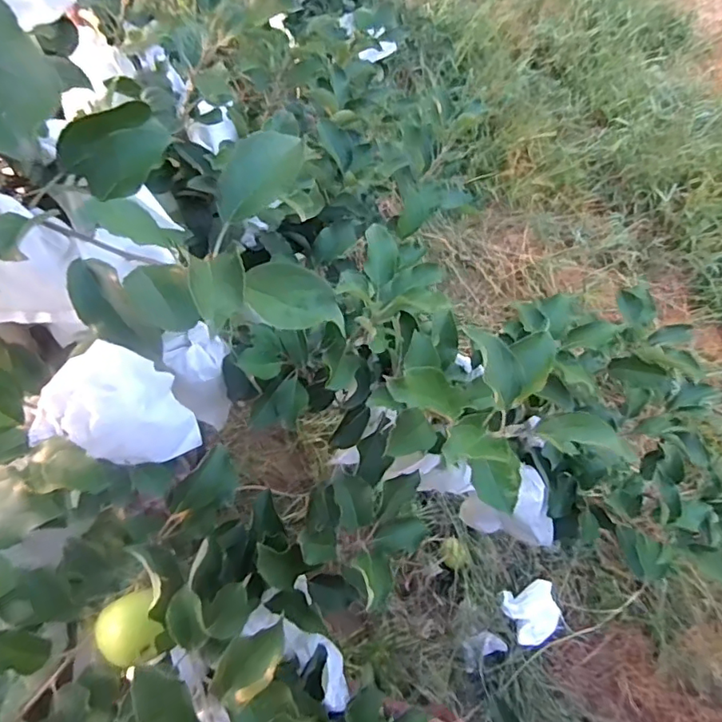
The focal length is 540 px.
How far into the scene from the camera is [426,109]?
77.1 cm

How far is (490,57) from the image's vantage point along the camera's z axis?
191.0cm

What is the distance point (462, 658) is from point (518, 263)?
3.423ft

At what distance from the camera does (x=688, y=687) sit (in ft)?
3.56

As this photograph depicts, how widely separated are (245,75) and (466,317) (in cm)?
94.4

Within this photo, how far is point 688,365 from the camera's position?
1.940 feet

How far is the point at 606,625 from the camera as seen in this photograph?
3.802ft

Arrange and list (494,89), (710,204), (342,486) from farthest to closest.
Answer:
(494,89) → (710,204) → (342,486)

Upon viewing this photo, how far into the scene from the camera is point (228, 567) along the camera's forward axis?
53.1 cm

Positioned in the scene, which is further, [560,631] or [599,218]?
[599,218]

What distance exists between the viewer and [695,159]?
1670 millimetres

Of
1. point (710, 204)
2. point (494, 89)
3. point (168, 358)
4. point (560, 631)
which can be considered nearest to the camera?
point (168, 358)

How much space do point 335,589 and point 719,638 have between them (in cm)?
99.1

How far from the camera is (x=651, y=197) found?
1.73 meters

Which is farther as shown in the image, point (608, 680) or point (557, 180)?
point (557, 180)

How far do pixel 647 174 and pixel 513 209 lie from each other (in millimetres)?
453

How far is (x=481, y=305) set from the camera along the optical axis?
1.61m

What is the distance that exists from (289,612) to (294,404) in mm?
196

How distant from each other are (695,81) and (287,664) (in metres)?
2.34

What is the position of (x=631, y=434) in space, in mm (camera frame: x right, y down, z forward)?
(409, 112, 814)

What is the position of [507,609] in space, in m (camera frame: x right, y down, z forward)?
(0.312, 0.531, 1.145)

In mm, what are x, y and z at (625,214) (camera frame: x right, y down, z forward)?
(860, -475, 1755)

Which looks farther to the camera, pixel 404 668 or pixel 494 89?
pixel 494 89
